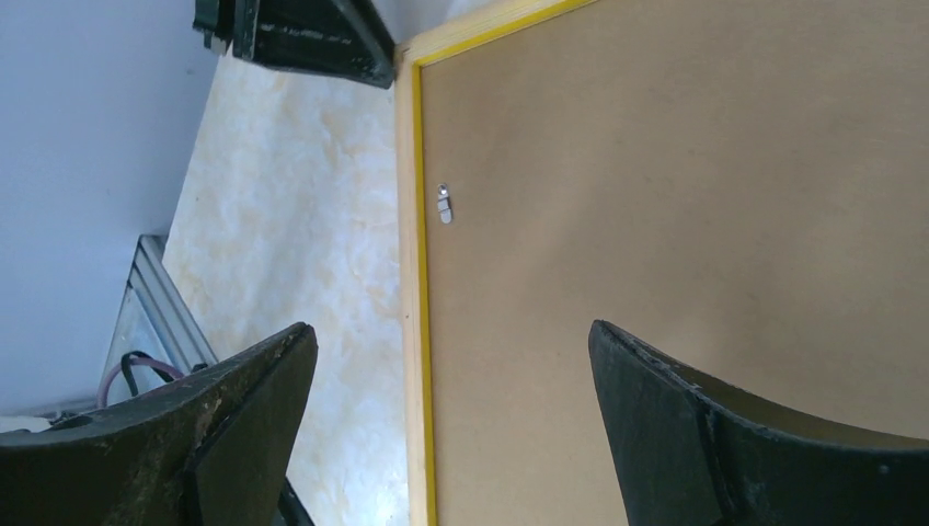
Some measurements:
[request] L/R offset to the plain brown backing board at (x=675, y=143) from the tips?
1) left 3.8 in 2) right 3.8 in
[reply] 2
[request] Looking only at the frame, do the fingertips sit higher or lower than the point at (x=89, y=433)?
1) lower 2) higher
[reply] 2
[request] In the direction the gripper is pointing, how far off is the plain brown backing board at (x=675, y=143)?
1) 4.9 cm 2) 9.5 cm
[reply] 2
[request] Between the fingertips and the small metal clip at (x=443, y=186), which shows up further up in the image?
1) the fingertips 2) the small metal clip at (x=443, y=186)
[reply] 2
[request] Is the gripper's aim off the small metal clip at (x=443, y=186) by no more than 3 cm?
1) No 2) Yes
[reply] 1
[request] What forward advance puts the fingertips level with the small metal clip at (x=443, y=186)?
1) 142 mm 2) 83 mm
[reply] 1
